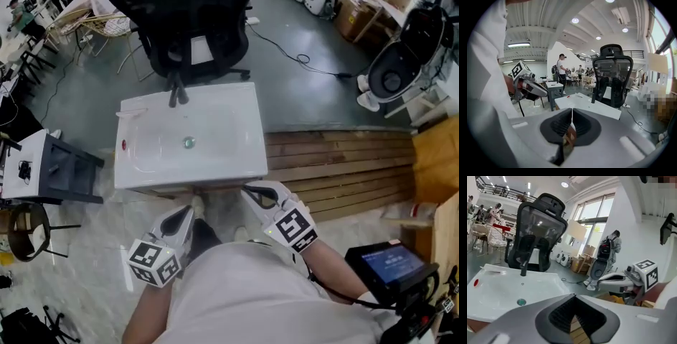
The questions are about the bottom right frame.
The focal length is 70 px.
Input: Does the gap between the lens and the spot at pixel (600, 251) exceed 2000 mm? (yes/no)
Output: No
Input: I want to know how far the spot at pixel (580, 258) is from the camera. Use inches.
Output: 99.5 in
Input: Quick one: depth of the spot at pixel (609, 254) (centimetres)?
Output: 124.3 cm
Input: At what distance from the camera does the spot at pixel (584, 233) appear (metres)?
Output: 3.364 m
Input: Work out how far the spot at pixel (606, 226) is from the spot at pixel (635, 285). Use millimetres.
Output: 3022 mm
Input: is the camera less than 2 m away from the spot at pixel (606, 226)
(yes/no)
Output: No
